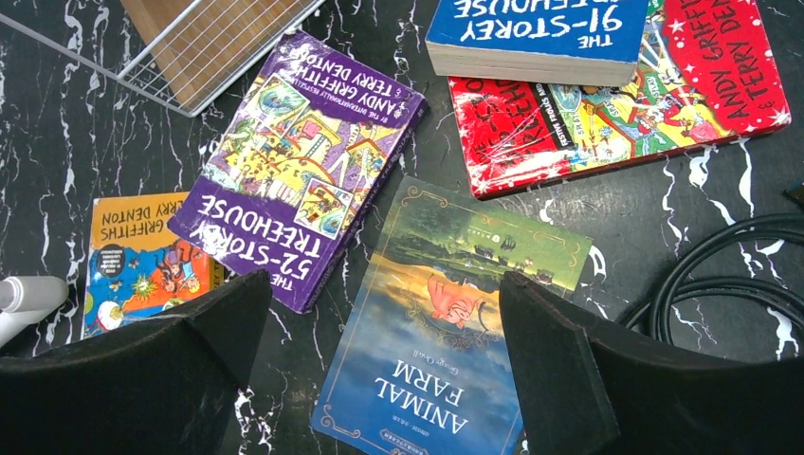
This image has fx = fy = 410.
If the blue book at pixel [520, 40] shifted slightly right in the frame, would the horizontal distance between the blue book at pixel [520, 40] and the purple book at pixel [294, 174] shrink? No.
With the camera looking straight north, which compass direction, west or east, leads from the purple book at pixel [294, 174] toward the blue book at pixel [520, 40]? East.
